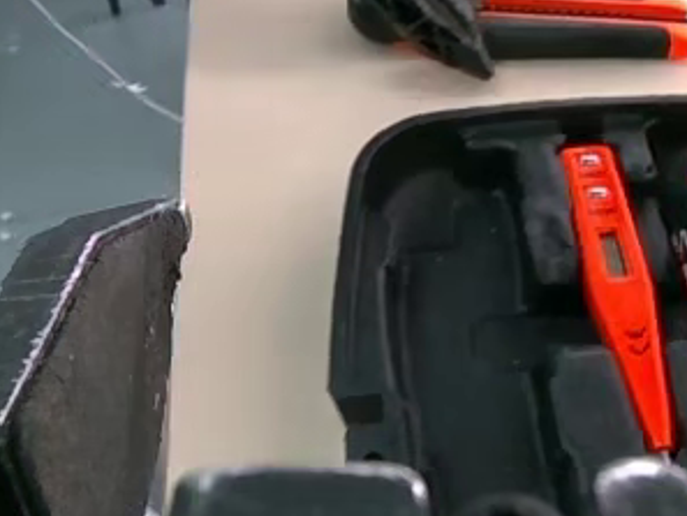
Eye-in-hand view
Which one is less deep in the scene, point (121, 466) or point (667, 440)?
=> Point (121, 466)
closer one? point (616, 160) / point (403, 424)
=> Point (403, 424)
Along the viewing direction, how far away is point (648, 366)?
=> 9.0 inches
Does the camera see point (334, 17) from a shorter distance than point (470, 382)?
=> No
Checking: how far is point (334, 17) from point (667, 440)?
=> 9.0 inches
